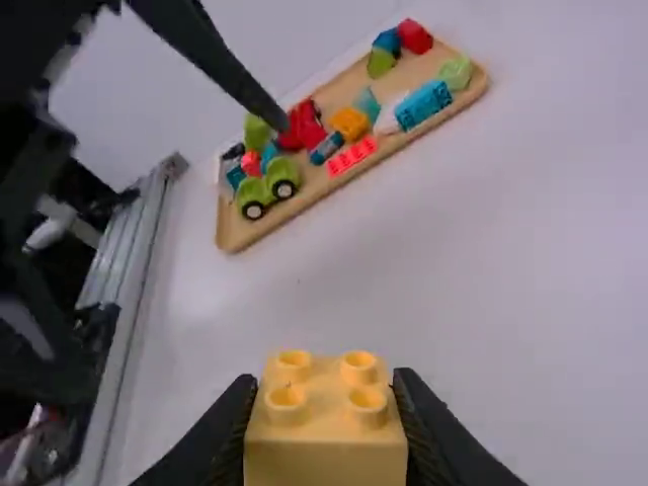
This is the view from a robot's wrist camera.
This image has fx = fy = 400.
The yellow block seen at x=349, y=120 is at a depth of 497 mm.
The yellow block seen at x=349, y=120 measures 37 mm across.
